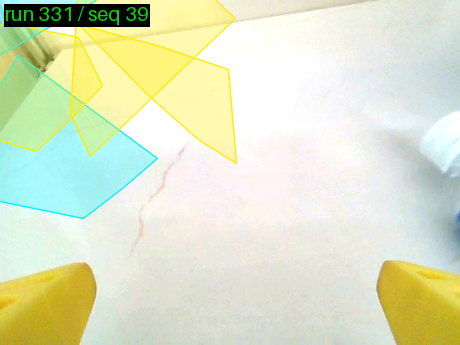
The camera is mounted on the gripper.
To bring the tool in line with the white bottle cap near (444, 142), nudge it right.
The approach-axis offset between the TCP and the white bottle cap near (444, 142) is 0.074 metres.
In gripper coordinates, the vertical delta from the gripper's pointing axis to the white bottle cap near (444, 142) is 0.021 metres up.
